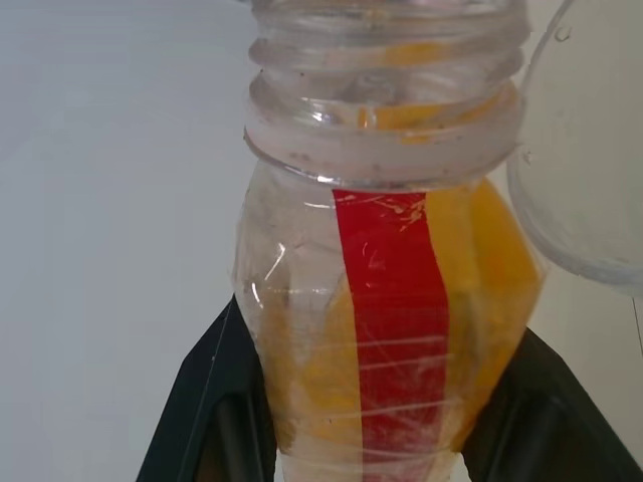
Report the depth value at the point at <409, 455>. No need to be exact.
3 inches
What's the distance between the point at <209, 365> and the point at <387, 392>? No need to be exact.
1 inch
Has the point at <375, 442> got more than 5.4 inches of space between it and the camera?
Nope
